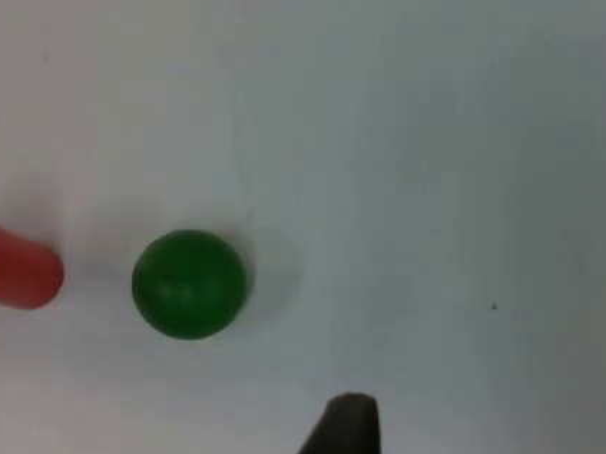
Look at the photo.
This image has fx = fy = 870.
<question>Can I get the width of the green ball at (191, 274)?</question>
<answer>My estimate is 0.043 metres.</answer>
